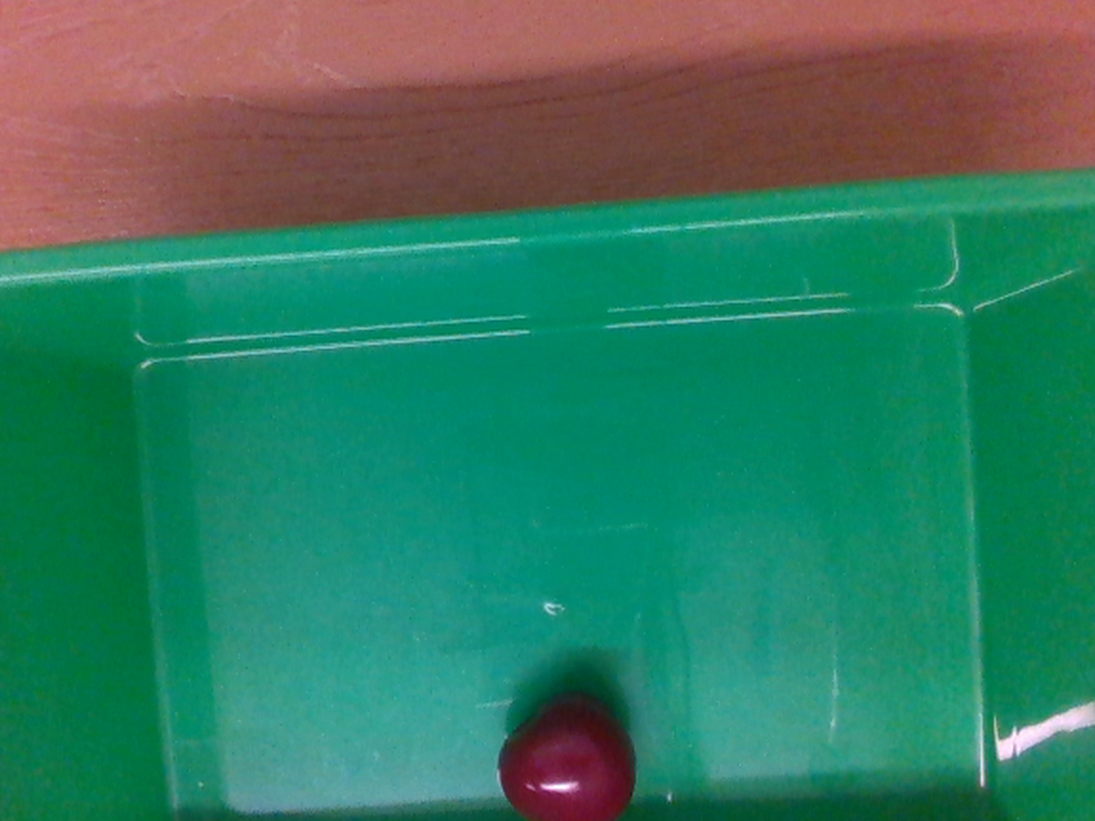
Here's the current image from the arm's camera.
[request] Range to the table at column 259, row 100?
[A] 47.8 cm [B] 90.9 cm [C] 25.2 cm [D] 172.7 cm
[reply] [A] 47.8 cm
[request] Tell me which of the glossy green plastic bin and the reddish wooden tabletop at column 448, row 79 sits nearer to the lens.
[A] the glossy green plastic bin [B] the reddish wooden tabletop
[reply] [A] the glossy green plastic bin
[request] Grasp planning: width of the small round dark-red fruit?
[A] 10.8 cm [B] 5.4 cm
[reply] [B] 5.4 cm
